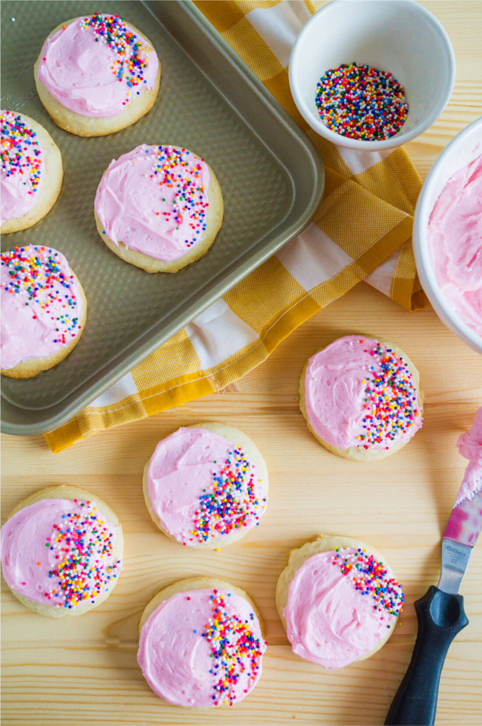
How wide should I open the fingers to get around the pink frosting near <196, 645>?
66 mm.
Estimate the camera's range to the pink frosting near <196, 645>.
380 mm.
